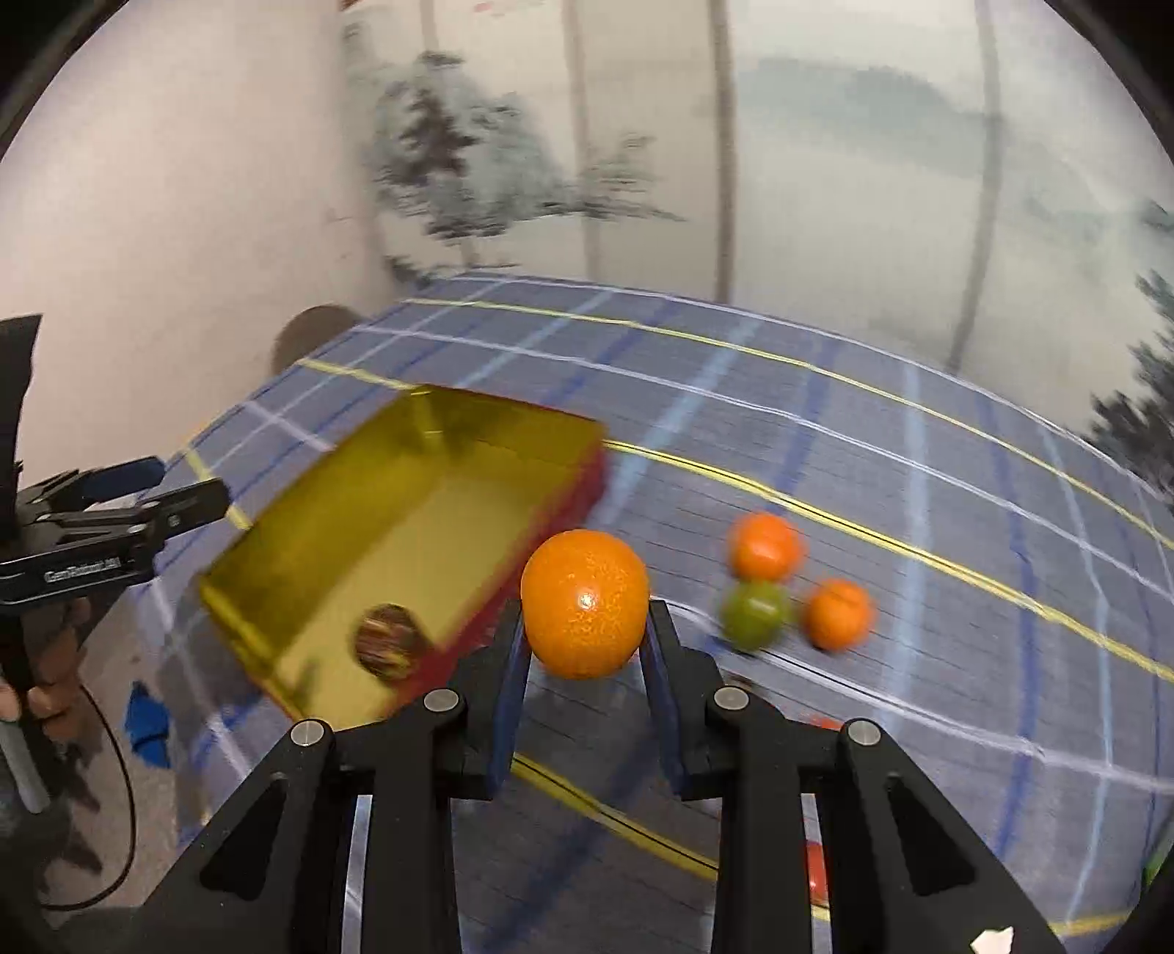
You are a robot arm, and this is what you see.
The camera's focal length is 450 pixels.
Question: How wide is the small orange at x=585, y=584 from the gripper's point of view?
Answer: Probably around 30mm.

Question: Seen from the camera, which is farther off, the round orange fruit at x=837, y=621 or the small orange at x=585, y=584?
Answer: The round orange fruit.

